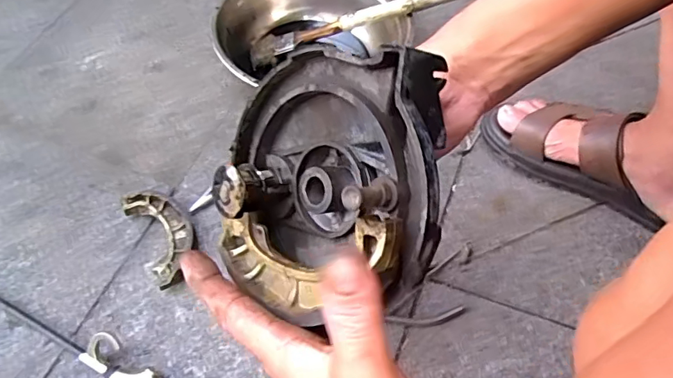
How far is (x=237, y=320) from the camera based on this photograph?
0.26 m

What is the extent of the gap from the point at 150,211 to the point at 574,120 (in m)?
0.48

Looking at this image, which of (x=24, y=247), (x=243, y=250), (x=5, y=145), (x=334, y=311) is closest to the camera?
(x=334, y=311)

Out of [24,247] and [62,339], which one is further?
[24,247]

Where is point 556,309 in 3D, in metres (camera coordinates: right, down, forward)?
(0.223, 0.123, 0.522)

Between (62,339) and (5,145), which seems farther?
(5,145)

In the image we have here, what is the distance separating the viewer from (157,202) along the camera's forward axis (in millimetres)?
565

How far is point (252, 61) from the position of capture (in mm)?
691

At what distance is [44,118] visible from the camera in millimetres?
638

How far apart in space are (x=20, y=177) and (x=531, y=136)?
1.924ft

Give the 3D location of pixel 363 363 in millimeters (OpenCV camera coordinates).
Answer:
(11, 69, 204)

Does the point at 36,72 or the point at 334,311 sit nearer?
the point at 334,311

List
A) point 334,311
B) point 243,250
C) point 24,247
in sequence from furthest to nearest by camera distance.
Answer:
point 24,247 → point 243,250 → point 334,311

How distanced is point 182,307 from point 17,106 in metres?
0.35

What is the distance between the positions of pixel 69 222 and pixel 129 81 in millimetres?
214

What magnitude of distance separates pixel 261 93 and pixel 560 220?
0.41m

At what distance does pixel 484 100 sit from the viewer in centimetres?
32.5

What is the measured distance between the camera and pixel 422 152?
0.786 feet

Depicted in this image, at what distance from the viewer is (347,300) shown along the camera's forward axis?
0.665 feet

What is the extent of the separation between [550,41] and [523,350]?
1.027 feet

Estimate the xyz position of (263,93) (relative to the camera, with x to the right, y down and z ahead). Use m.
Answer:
(-0.045, -0.059, 0.317)

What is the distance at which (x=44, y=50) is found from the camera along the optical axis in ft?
2.27

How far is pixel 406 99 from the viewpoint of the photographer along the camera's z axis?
0.808 ft
